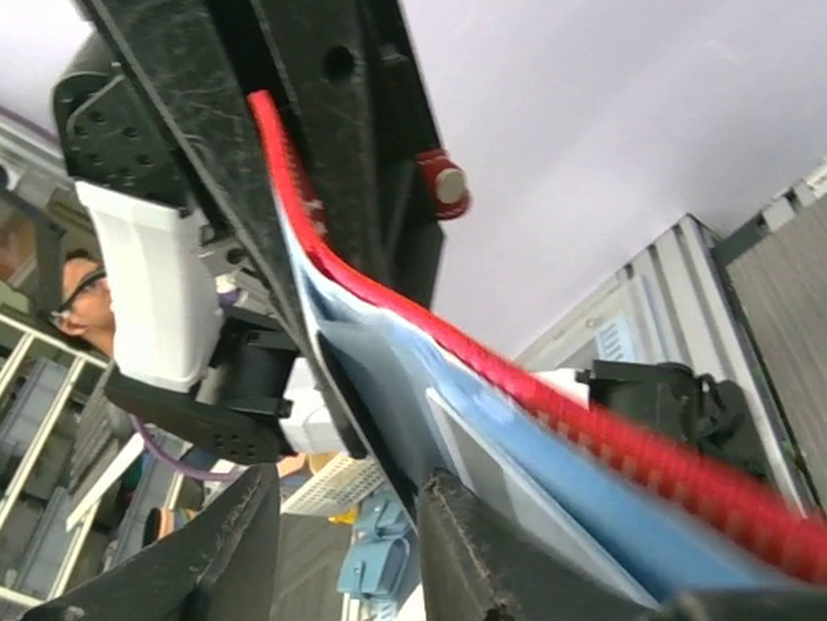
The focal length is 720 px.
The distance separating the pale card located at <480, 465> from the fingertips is 4 cm.
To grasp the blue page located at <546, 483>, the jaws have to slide right.
